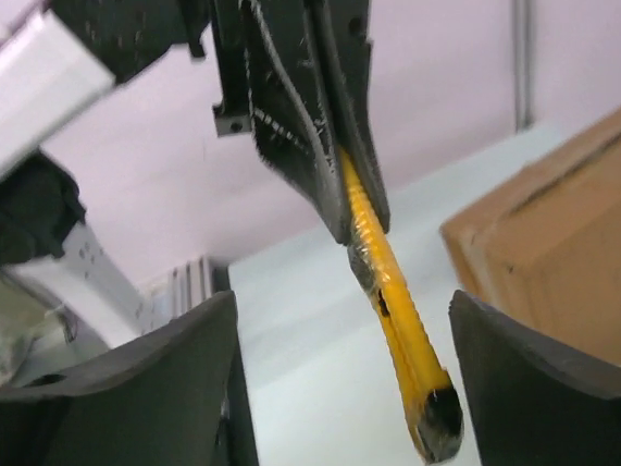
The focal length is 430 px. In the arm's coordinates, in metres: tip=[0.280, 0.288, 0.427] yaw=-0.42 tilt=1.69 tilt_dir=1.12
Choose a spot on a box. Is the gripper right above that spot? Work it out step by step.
Box: at (571, 228)
Where the gripper would land: below the image
Gap right in the image ≈ 0.159 m
Gap up in the image ≈ 0.196 m
Image right, in the arm's axes = (cos(yaw), sin(yaw)) = (cos(-0.42), sin(-0.42)) = (0.913, -0.408)
Image up, in the arm's axes = (-sin(yaw), cos(yaw)) = (0.408, 0.913)
Move = gap right · image right + gap up · image up = 0.159 · (0.913, -0.408) + 0.196 · (0.408, 0.913) = (0.225, 0.114) m
Goal = tip + move = (0.280, 0.288) + (0.225, 0.114) = (0.505, 0.402) m
Length of the move = √(0.225² + 0.114²) = 0.252 m
Lined up (within 0.02 m)? 0.252 ≥ 0.02, so no
